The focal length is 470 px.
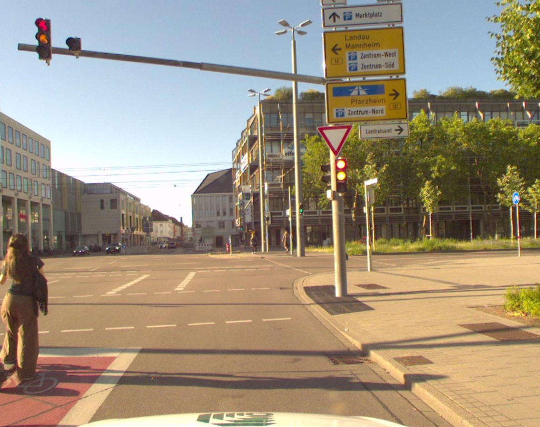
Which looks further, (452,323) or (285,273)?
(285,273)

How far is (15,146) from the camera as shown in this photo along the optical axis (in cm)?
7037

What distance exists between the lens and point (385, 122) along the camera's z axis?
11737 mm

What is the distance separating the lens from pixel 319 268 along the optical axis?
20613 millimetres

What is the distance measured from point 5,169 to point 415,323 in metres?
72.3

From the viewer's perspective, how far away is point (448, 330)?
7.04m

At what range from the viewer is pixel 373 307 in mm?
9335

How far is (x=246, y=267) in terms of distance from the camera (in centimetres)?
2211

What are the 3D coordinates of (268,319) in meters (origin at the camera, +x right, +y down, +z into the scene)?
(-0.05, 1.88, 8.34)

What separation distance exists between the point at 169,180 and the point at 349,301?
2547 cm

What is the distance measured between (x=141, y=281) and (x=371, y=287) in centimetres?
807

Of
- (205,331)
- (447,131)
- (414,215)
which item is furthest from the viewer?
(414,215)

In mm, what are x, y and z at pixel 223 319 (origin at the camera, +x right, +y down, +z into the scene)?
(-858, 1919, 8416)

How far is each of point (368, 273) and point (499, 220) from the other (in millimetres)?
63837

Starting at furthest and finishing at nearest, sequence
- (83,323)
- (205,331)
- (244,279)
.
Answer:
(244,279)
(83,323)
(205,331)

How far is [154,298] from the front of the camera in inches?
444

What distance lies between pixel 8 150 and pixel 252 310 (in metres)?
71.1

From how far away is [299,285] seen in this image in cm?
1417

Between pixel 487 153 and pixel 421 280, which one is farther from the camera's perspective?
pixel 487 153

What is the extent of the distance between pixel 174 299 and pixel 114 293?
7.91ft

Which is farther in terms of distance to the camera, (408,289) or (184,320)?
(408,289)

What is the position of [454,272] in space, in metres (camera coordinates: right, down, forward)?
(6.08, 1.98, 16.13)

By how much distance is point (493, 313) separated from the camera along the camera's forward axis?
8.19 m
